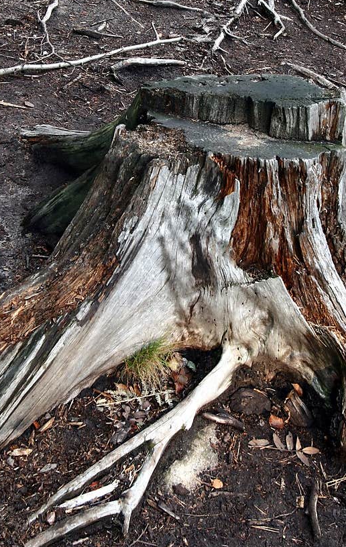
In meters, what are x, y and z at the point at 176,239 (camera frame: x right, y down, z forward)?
(0.02, -0.14, 3.05)

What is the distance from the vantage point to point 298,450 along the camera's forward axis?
9.15 ft

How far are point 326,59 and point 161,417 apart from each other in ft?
14.7

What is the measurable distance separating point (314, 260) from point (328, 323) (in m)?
0.29

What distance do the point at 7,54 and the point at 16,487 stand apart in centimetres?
401

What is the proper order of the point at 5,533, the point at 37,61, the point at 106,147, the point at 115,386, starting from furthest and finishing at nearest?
1. the point at 37,61
2. the point at 106,147
3. the point at 115,386
4. the point at 5,533

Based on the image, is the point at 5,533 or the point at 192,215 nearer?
the point at 5,533

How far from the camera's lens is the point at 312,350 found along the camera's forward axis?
3.00 meters

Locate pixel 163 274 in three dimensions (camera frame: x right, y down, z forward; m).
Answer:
(-0.04, 0.00, 3.04)

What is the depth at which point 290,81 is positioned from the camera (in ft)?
11.7

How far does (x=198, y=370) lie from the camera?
9.93 ft

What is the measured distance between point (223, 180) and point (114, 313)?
2.36 feet

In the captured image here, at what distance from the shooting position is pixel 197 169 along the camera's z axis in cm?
306

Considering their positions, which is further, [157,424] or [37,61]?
[37,61]

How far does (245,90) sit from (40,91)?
90.5 inches

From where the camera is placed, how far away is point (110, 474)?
8.53 feet

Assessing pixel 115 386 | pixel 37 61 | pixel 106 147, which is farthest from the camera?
pixel 37 61

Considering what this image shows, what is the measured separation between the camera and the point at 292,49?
6347mm

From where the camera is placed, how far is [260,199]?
3113mm

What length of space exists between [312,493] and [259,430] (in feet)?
1.01

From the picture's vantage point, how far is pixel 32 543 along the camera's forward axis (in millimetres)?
2399

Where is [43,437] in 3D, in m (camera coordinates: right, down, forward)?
(-0.48, 0.60, 2.75)
